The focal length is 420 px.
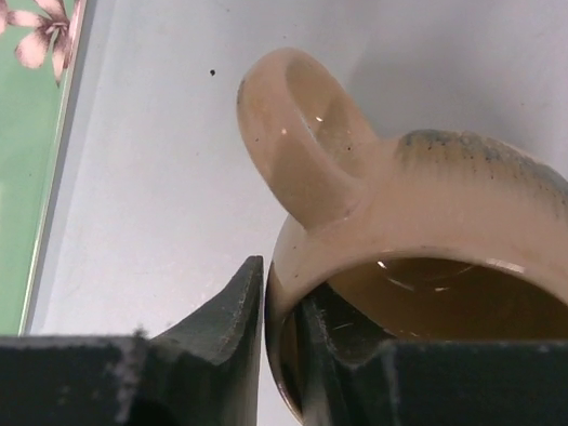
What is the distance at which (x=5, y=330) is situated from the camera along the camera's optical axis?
0.26m

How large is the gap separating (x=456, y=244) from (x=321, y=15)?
4.25 inches

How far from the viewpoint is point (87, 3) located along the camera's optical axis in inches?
6.59

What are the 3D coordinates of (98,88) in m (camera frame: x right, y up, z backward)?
(-0.080, 0.054, -0.182)

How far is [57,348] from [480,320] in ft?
0.48

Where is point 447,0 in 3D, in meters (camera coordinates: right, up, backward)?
(0.057, 0.074, -0.147)

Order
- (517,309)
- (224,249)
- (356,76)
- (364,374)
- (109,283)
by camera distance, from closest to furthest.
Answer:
(364,374), (517,309), (356,76), (224,249), (109,283)

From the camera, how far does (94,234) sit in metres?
0.22

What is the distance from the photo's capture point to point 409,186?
0.10m

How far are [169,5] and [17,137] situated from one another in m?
0.10

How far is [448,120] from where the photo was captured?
163mm

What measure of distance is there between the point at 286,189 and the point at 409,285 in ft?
0.28

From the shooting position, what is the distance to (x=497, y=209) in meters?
0.09

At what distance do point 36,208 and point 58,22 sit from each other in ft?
0.31

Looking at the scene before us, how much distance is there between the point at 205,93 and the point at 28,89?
82 millimetres

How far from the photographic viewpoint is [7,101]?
0.625ft

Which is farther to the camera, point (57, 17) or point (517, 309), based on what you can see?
point (57, 17)

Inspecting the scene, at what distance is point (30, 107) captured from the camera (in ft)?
0.62

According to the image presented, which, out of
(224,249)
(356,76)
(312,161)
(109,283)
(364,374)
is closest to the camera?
(364,374)

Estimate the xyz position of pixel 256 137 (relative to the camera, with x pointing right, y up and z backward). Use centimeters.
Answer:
(-0.6, 1.8, -10.1)

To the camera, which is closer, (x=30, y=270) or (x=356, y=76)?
(x=356, y=76)

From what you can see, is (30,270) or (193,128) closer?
(193,128)

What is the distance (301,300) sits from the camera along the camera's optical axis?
0.354 ft
